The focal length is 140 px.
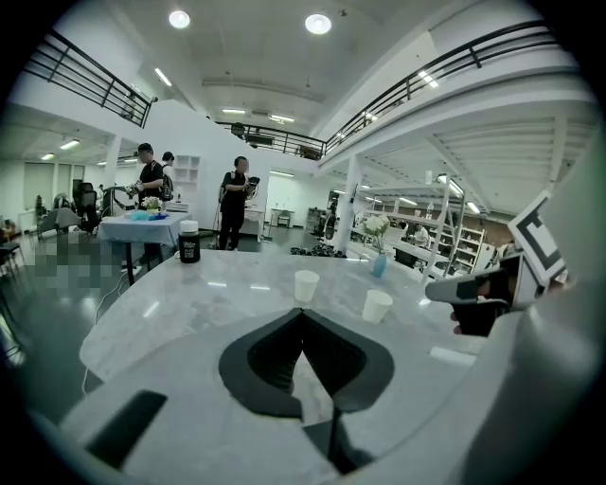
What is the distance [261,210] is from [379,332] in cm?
333.9

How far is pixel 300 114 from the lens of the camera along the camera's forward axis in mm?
5010

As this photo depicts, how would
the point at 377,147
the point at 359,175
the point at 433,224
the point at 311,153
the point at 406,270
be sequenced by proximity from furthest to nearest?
1. the point at 311,153
2. the point at 359,175
3. the point at 377,147
4. the point at 406,270
5. the point at 433,224

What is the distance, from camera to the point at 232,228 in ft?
7.356

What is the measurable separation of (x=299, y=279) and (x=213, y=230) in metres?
3.590

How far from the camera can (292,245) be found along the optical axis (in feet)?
11.623

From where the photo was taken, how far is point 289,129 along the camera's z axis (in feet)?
17.336

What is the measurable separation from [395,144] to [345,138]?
2.216m

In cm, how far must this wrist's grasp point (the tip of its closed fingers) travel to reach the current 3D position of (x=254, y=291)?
35.3

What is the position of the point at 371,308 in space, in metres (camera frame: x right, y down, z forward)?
(0.180, 0.184, 0.331)

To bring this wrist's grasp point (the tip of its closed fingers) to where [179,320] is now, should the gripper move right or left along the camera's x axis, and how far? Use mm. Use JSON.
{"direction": "left", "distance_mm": 279}

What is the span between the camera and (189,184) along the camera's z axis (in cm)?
275.2

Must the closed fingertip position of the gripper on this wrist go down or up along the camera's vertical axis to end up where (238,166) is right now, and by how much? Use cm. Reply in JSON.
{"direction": "up", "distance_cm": 109.5}

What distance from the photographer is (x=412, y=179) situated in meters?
3.707

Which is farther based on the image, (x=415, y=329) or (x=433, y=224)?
(x=433, y=224)

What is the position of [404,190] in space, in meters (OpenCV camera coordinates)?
(1.610, -0.749, 1.920)

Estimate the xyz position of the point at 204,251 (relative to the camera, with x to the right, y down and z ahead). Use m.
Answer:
(-0.469, 0.064, 0.605)

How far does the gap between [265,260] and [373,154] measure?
131.40 inches

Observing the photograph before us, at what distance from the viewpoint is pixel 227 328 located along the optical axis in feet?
0.842

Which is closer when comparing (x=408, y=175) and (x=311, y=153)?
(x=408, y=175)

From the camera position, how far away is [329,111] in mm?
4404

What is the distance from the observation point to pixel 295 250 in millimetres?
2769

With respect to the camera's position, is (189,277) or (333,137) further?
(333,137)

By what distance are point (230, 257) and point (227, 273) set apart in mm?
152

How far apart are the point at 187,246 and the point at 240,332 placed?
393mm

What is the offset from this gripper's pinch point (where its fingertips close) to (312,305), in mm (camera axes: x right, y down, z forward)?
(21, 142, 281)

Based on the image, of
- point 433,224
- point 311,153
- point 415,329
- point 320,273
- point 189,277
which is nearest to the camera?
point 415,329
